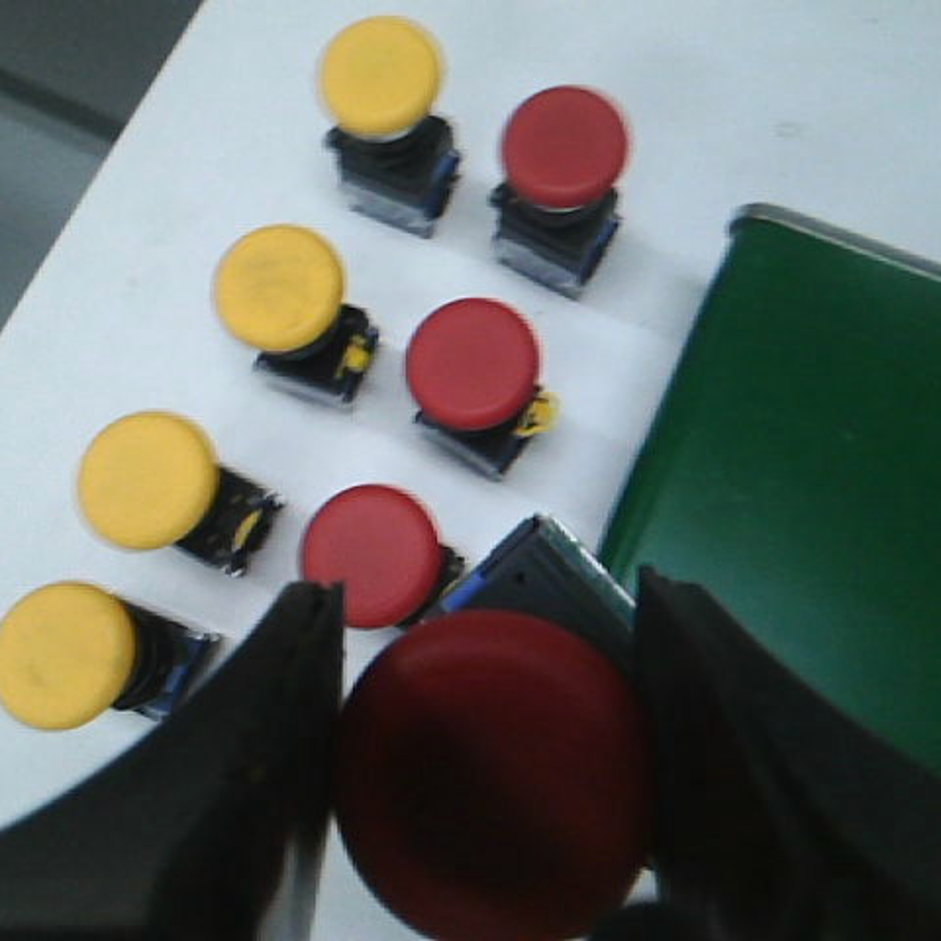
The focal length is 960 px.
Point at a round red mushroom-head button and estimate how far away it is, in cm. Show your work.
Position in the image: (495, 769)
Edge pixels: (338, 775), (647, 775)
Size in the image = 647 - 338 = 309 px
True size: about 3.6 cm
Depth = focal length * true size / size in the image = 960 * 3.6 / 309 = 11.2 cm
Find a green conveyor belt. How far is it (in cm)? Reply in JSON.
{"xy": [879, 530], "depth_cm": 25.7}
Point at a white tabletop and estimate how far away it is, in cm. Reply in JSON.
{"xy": [879, 120], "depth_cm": 36.3}
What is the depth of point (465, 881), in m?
0.11
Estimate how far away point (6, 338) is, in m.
0.36
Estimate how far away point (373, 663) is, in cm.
11.8
